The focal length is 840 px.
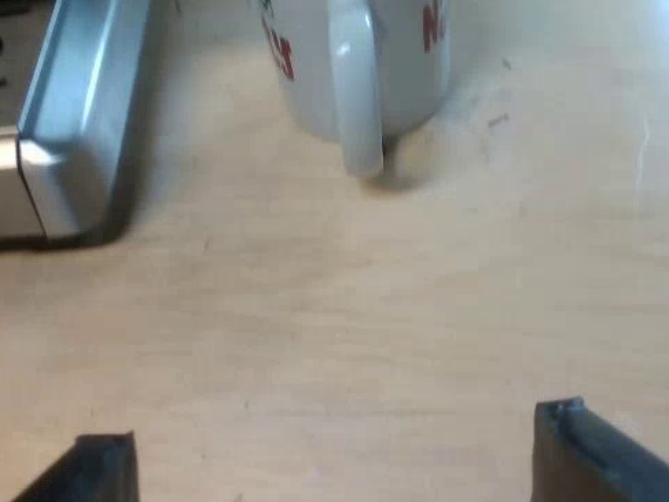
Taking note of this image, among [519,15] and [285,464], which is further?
[519,15]

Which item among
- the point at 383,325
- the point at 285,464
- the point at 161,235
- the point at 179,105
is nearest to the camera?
the point at 285,464

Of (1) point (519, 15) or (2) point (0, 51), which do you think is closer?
(2) point (0, 51)

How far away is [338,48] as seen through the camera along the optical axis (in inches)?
12.28

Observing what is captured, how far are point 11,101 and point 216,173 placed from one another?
9.2 centimetres

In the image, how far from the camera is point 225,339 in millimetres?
333

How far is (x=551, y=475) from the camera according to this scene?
108 millimetres

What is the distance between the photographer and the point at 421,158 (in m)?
0.376

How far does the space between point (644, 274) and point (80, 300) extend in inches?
9.00

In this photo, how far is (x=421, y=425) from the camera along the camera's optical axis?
0.300 m

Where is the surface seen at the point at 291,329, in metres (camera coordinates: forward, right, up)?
(0.331, -0.017, -0.031)

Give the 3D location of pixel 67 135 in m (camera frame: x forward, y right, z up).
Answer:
(0.339, -0.107, 0.046)

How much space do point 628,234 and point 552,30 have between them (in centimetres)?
12.5

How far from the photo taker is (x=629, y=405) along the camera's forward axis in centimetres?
29.5

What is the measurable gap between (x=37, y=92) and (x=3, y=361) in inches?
4.38

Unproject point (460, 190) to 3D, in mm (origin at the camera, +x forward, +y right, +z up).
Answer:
(362, 54, 26)

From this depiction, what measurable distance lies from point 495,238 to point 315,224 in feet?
0.249

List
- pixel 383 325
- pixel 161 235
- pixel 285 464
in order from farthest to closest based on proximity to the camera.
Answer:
1. pixel 161 235
2. pixel 383 325
3. pixel 285 464

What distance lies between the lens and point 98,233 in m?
0.376

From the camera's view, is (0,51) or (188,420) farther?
(0,51)

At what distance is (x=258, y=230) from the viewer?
36.4 centimetres

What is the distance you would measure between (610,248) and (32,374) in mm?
235

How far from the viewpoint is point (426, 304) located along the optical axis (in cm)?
33.0
